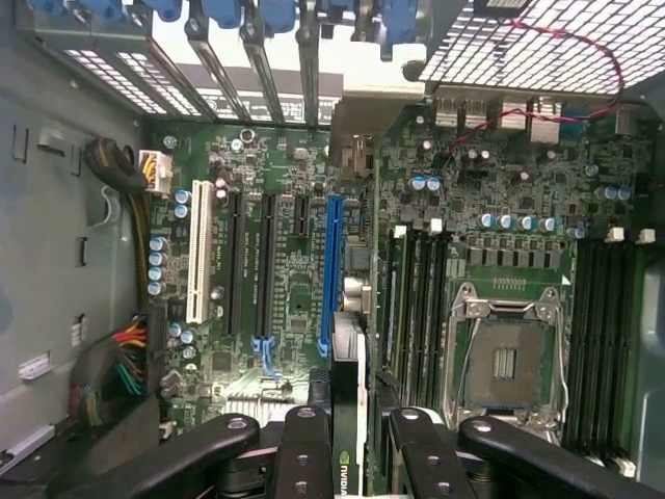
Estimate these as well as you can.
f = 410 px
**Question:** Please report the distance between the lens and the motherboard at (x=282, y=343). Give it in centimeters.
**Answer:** about 26.0 cm

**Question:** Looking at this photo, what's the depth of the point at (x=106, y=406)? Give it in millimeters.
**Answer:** about 199 mm

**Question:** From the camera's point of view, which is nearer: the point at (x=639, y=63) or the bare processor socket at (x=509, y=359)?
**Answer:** the point at (x=639, y=63)

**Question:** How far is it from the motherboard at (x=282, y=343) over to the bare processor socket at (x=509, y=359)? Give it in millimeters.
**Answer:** about 147 mm

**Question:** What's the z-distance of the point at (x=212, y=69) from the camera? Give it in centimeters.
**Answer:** about 17.4 cm

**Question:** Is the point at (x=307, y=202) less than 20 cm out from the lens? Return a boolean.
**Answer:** false

